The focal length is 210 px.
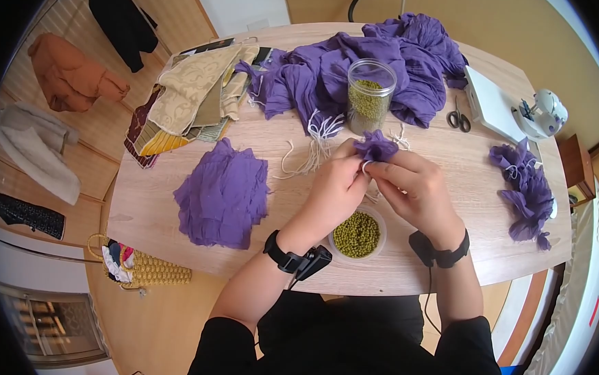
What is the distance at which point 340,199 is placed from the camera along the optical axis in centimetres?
27.5

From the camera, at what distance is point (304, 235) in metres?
0.284

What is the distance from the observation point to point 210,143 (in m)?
0.476

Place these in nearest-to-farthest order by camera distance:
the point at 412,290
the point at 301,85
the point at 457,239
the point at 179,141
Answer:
the point at 457,239
the point at 412,290
the point at 301,85
the point at 179,141

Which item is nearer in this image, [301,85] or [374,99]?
[374,99]

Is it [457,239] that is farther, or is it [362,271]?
[362,271]

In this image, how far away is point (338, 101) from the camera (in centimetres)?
41.4

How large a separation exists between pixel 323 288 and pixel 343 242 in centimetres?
9.9

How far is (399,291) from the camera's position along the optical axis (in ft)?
1.068

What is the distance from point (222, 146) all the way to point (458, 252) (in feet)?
1.665

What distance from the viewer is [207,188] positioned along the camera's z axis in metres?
0.393

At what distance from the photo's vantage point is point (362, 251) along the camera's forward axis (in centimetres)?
32.2

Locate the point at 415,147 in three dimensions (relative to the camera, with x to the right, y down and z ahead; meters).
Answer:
(0.246, -0.086, 0.394)

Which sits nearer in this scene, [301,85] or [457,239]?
[457,239]

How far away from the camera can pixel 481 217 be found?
0.323 meters

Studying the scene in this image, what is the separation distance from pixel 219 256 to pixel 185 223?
0.107 metres

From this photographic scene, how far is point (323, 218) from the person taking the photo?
0.912 ft

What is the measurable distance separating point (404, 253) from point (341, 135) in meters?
0.266

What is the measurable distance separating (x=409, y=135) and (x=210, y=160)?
44.3 cm

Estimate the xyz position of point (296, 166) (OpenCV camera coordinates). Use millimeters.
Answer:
(-7, -42, 425)

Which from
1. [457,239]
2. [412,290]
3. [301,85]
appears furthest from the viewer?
[301,85]

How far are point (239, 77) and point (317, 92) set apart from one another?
22.0cm

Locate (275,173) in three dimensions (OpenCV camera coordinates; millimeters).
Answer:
(-50, -28, 430)
